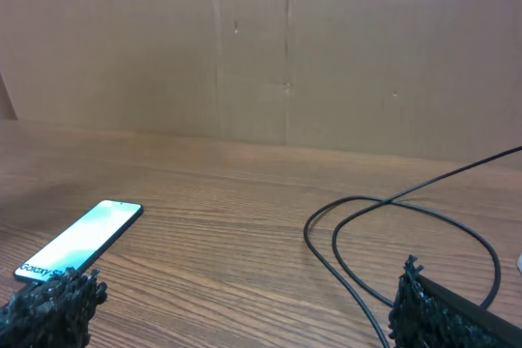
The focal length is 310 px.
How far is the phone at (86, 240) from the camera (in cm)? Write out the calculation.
True span ≈ 15.6 cm
Edge pixels: (36, 281), (134, 203)
Span in the image = sqrt((134 - 36)^2 + (281 - 203)^2) = 125 px
Distance from the camera = focal length * true span / span in the image = 310 * 15.6 / 125 = 38.7 cm
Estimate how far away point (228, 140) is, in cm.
69.6
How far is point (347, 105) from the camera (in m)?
0.583
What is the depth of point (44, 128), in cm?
84.3
